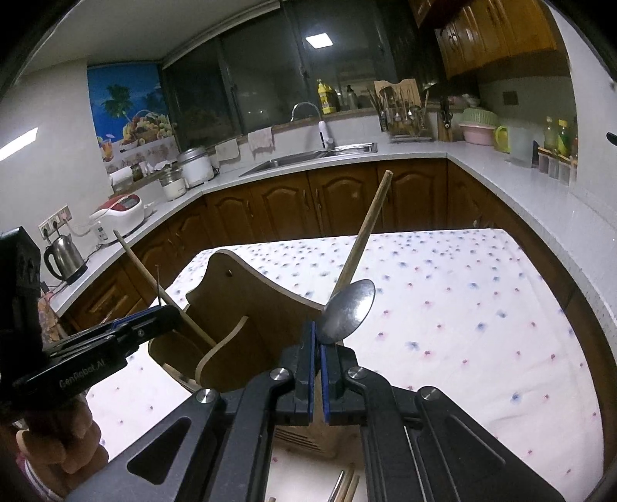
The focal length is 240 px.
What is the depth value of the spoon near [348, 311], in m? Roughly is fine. Roughly 0.11 metres.
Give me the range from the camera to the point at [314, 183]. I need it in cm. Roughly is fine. Looks like 117 centimetres.
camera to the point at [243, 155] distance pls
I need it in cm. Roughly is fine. That's 170 centimetres.
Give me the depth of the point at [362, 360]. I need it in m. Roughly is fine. Around 0.26 metres.
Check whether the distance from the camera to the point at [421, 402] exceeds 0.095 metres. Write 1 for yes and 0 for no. 0
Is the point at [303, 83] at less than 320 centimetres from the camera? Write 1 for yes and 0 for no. 1
